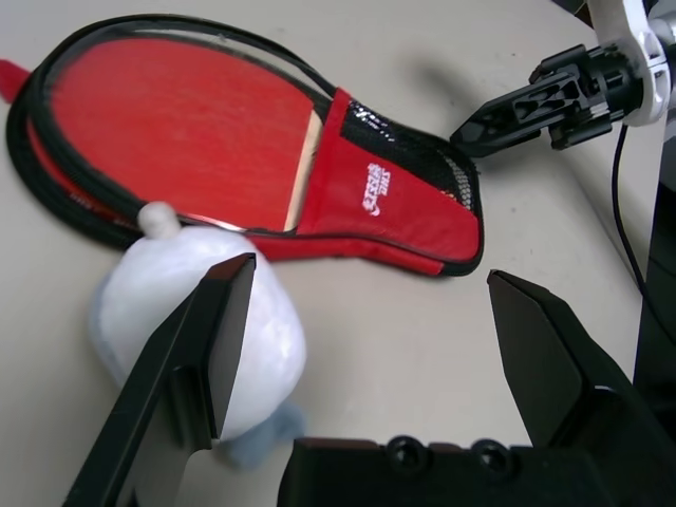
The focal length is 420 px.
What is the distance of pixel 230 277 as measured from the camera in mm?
105

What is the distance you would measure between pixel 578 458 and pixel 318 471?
0.037 metres

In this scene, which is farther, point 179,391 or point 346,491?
point 179,391

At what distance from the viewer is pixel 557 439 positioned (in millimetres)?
86

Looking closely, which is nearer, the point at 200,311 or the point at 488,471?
the point at 488,471

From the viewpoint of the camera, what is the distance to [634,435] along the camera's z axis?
7.1cm

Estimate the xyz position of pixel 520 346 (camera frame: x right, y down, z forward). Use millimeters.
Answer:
(46, 23, 105)

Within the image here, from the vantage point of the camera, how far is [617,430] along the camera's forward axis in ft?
0.246

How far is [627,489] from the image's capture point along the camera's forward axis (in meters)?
0.072

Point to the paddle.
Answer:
(179, 127)

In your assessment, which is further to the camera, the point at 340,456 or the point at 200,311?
the point at 200,311

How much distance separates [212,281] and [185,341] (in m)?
0.021

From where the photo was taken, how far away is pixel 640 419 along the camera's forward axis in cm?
7.1

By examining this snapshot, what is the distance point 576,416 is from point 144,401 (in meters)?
0.080

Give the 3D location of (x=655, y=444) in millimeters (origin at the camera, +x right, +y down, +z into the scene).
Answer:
(52, 31, 68)

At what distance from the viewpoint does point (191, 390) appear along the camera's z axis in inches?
3.15

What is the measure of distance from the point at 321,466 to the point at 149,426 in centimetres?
2.9

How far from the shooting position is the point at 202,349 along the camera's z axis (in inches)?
3.20
